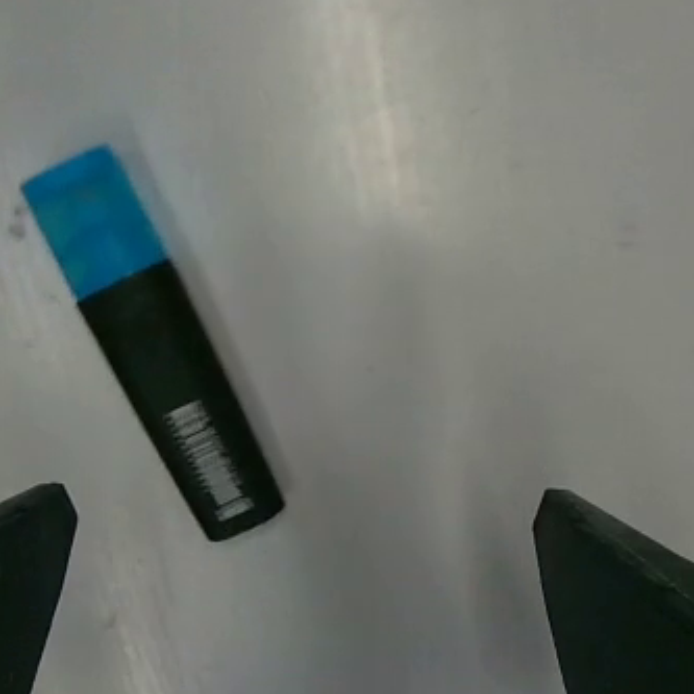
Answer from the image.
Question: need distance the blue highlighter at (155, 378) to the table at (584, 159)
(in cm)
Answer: 12.5 centimetres or so.

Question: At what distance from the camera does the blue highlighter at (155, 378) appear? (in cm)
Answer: I'd estimate 21.1 centimetres.

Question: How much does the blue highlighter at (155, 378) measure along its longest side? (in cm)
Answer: I'd say 10.5 centimetres.

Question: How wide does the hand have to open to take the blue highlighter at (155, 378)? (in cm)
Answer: Roughly 2.6 centimetres.

